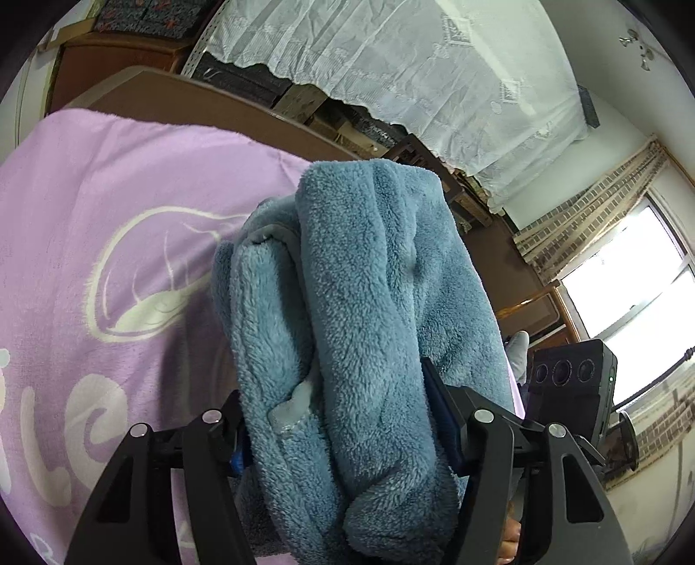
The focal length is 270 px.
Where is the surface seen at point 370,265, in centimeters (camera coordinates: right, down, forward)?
(0.7, -1.0, 9.4)

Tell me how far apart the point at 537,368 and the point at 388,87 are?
3.549ft

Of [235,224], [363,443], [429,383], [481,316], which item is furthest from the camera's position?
[235,224]

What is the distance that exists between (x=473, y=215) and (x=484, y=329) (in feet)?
5.258

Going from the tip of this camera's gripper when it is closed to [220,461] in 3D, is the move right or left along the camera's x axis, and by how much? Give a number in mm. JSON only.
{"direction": "left", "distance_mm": 37}

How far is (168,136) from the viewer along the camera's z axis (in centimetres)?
20.6

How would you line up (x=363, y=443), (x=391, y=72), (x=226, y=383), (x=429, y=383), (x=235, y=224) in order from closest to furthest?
(x=363, y=443), (x=429, y=383), (x=226, y=383), (x=235, y=224), (x=391, y=72)

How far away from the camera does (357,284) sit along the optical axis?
8.9 centimetres

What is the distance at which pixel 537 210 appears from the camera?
1.321 meters

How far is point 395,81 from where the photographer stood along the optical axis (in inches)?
31.14

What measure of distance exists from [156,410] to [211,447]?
85 mm

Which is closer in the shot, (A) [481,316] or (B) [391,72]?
(A) [481,316]

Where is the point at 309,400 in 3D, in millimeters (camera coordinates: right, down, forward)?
(-13, 34, 79)

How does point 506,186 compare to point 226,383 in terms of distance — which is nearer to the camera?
point 226,383

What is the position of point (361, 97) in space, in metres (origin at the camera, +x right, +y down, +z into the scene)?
(0.049, -0.770, 0.837)

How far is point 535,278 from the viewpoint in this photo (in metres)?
1.294

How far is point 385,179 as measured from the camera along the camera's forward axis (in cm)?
11.9

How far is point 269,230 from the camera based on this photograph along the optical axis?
97 mm

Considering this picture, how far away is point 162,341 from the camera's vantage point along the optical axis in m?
0.132

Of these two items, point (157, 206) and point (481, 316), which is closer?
point (481, 316)

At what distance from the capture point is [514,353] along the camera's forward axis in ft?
2.178

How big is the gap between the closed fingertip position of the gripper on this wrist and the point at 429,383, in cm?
4.7

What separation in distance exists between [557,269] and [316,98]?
151.9cm

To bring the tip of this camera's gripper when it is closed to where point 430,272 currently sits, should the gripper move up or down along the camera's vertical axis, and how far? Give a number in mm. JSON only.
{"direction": "up", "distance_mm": 45}

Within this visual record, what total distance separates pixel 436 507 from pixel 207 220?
0.793 feet

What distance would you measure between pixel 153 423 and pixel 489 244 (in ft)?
6.003

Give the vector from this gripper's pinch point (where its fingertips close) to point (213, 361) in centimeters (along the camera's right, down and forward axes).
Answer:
(-8.6, 0.8, 1.9)
